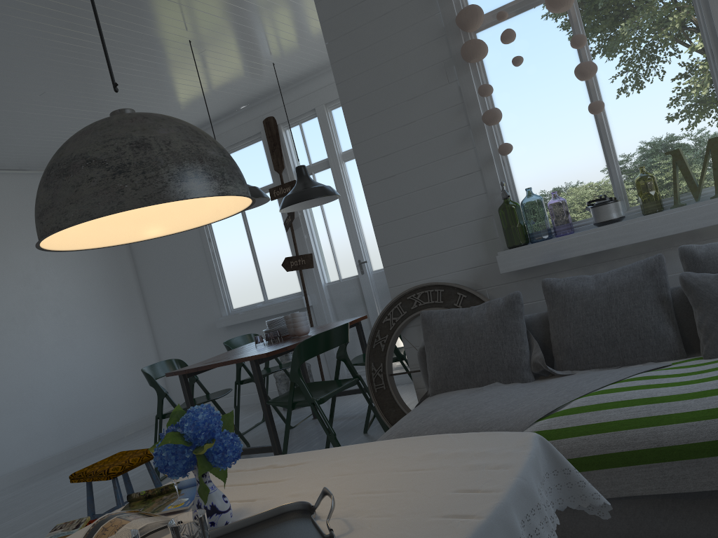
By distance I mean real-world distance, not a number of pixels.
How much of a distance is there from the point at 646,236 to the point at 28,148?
6700 mm

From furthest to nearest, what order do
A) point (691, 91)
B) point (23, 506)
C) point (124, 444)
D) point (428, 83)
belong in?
point (124, 444), point (23, 506), point (428, 83), point (691, 91)

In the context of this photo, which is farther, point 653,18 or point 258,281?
point 258,281

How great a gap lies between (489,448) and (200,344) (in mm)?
7294

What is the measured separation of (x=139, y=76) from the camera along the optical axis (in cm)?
595

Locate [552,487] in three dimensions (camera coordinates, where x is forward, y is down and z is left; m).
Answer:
(1.86, 0.62, -0.58)

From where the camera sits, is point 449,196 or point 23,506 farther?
point 23,506

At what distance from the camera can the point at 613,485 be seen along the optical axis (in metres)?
2.36

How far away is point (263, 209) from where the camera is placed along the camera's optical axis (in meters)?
7.86

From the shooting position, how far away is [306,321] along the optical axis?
206 inches

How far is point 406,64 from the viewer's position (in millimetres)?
4100

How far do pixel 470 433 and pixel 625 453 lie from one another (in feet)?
2.45

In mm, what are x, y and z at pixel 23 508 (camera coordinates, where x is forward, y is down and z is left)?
(5703, 2099, 3078)

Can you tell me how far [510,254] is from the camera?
3762 mm

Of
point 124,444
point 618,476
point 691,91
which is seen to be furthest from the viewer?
point 124,444

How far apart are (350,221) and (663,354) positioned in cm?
457

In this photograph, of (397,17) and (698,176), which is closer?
(698,176)

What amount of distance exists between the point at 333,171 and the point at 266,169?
104 cm

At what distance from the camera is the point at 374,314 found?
7.18 metres

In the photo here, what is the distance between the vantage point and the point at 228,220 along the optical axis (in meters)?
8.16

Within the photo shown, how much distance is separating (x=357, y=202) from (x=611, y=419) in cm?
502

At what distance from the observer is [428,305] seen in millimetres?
4174

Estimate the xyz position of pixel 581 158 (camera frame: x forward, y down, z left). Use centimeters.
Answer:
(371, -73, -133)
